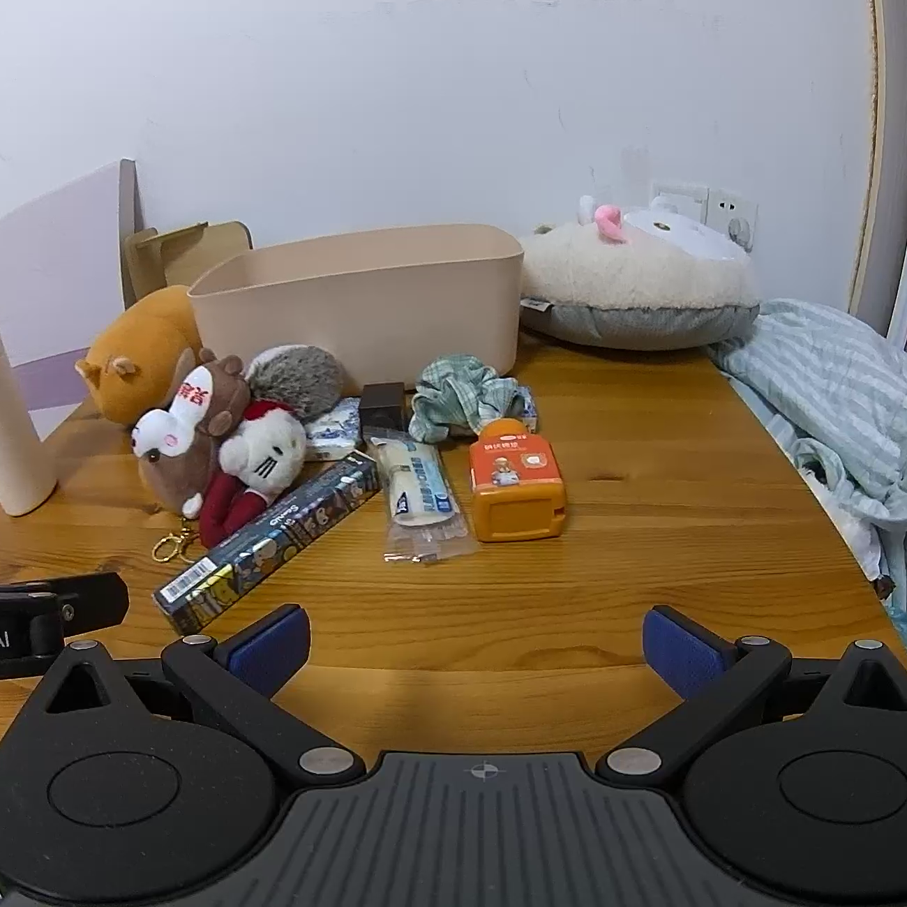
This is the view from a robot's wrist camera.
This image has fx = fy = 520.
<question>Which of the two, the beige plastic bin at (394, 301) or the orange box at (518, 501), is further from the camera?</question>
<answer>beige plastic bin</answer>
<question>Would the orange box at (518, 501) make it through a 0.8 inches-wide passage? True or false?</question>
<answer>False.</answer>
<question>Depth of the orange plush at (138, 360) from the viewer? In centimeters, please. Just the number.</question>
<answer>38.3</answer>
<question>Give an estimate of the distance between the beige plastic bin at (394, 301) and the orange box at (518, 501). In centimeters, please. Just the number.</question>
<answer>20.3</answer>
